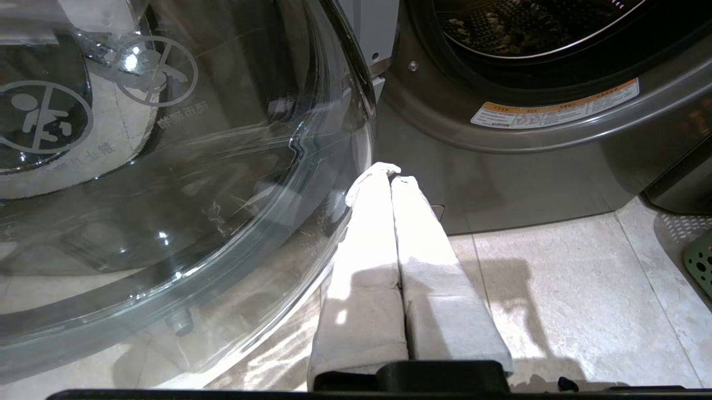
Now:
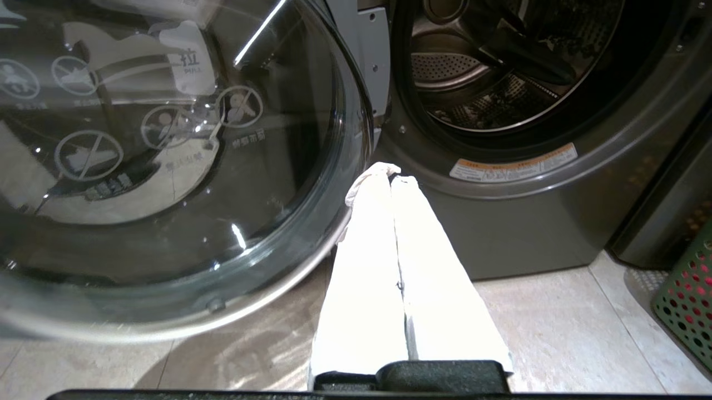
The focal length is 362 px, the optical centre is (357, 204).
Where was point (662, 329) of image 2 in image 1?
[689, 283]
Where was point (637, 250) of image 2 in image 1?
[675, 194]
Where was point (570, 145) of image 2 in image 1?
[634, 81]
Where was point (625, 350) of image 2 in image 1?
[646, 308]
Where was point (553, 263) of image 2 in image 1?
[577, 211]
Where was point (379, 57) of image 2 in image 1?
out of view
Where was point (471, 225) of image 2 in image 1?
[491, 179]
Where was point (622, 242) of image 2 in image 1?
[659, 186]
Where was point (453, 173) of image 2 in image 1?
[475, 120]
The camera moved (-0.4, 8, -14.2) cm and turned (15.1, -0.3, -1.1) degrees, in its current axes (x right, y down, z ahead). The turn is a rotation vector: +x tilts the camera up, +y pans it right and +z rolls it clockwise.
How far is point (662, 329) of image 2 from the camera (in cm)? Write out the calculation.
Same point in image 1: (689, 283)
Lens distortion: small
Corrected for the turn = (689, 283) rotated by (-15.1, 0.3, 1.1) degrees = (725, 400)
Disparity in y = 400 - 329 = 71 px
Pixels from centre = 400 - 204 = 196 px
Depth = (focal length * move down - pixels from centre * move ahead) / disparity = (362 * 8 - 196 * (-14.2)) / 71 = (2896 - (-2783.2)) / 71 = 5679.2 / 71 = 80.0 cm
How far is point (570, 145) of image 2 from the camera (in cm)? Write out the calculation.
Same point in image 1: (634, 81)
Lens distortion: small
Corrected for the turn = (634, 81) rotated by (-15.1, 0.3, 1.1) degrees = (624, 186)
Disparity in x = 624 - 570 = 54 px
Pixels from centre = 624 - 357 = 267 px
Depth = (focal length * move right - pixels from centre * move ahead) / disparity = (362 * (-0.4) - 267 * (-14.2)) / 54 = (-144.8 - (-3791.4)) / 54 = 3646.6 / 54 = 67.5 cm
